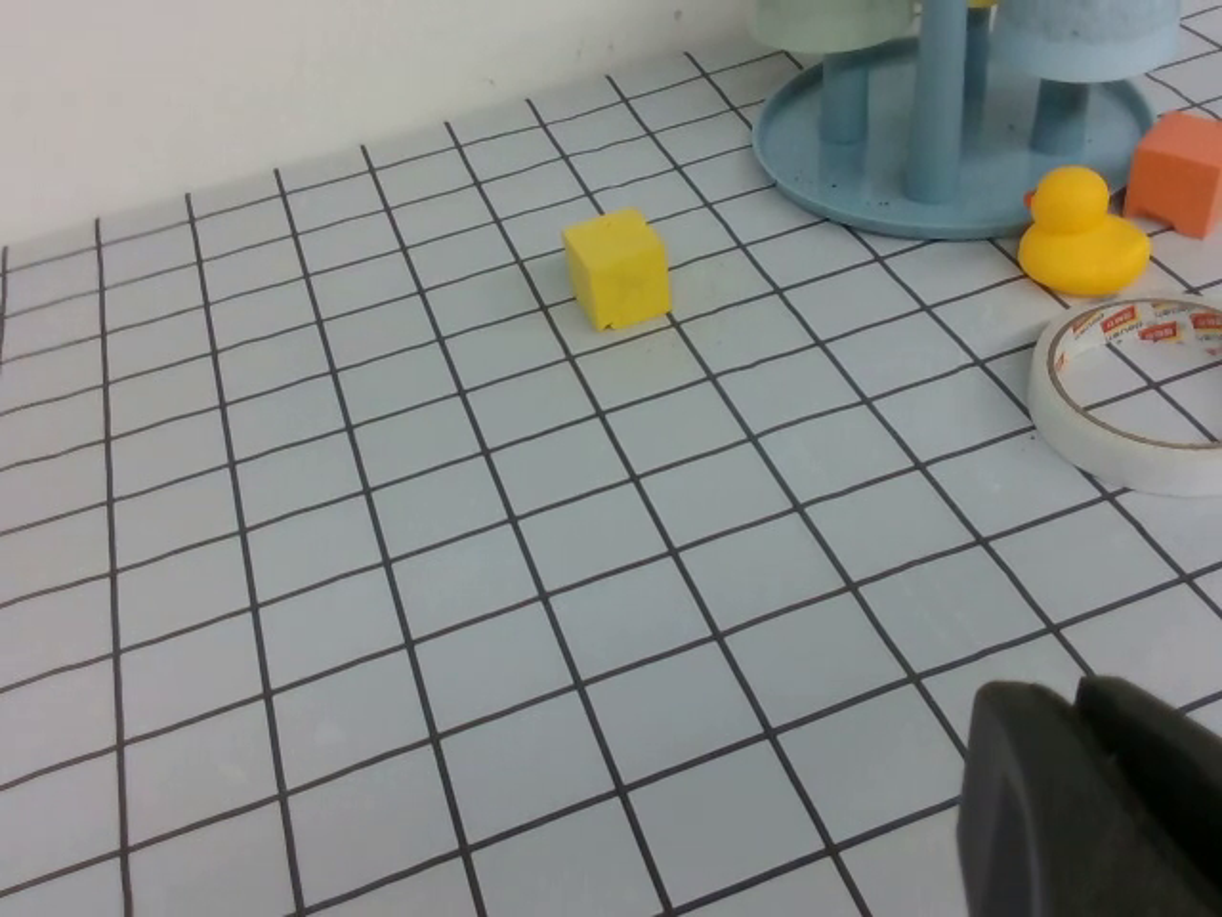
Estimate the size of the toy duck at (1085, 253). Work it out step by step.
Actual size ≈ 5.1 cm
Edges: (1037, 189), (1114, 291)
Size in pixels = √((1114 − 1037)² + (291 − 189)²) = 128 px
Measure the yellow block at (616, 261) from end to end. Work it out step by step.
Actual size ≈ 4.8 cm
Edges: (605, 215), (632, 324)
Size in pixels = √((632 − 605)² + (324 − 215)²) = 112 px
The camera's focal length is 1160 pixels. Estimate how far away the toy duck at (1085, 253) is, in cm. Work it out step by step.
Depth = focal length × actual size / size in pixels = 1160 × 5.1 / 128 = 46.2 cm
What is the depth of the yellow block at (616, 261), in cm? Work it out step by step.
Depth = focal length × actual size / size in pixels = 1160 × 4.8 / 112 = 49.7 cm
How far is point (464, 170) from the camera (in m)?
0.61
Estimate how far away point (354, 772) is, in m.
0.35
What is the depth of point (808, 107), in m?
0.61
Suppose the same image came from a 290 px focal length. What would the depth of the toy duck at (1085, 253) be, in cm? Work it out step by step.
Depth = focal length × actual size / size in pixels = 290 × 5.1 / 128 = 11.6 cm
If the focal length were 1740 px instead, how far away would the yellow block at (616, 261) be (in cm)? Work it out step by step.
Depth = focal length × actual size / size in pixels = 1740 × 4.8 / 112 = 74.6 cm
